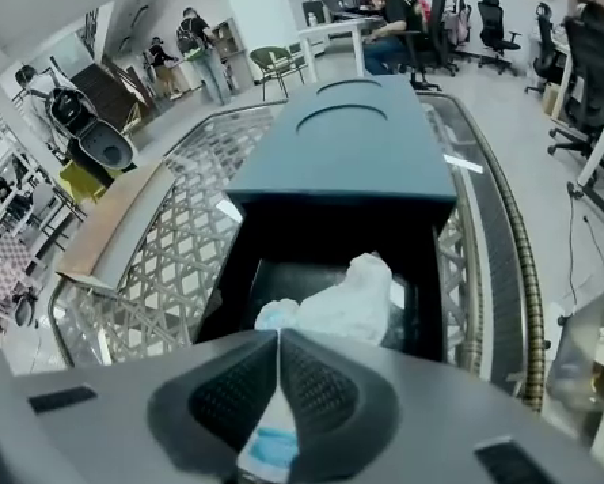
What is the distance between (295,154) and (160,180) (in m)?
0.249

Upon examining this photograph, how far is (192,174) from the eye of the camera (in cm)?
32.5

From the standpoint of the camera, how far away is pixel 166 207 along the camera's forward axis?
0.285m

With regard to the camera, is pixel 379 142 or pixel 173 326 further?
pixel 173 326

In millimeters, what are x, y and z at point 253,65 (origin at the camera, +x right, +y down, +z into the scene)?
(-806, -3163, 2859)

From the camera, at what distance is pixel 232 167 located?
1.006 ft

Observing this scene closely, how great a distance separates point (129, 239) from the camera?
0.708ft

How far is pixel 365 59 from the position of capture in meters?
1.317

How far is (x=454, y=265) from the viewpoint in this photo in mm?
154

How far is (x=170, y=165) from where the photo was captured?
1.220 feet

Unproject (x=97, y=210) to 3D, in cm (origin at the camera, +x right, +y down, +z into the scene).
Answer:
(-34.7, -4.9, 24.6)

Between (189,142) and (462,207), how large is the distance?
550 mm

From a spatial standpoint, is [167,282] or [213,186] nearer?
[167,282]

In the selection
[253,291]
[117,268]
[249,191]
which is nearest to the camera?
[249,191]

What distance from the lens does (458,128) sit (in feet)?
0.814

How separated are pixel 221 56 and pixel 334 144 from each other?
4.276m

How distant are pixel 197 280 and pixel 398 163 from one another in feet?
0.683

